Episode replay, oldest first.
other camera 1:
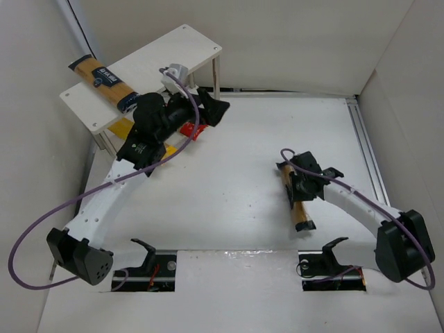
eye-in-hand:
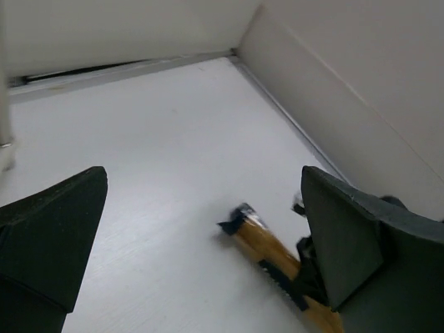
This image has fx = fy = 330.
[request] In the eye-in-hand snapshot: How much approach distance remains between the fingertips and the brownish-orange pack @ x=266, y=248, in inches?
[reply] 4.7 inches
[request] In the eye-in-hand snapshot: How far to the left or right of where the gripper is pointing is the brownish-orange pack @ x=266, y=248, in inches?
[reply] 3.7 inches to the right
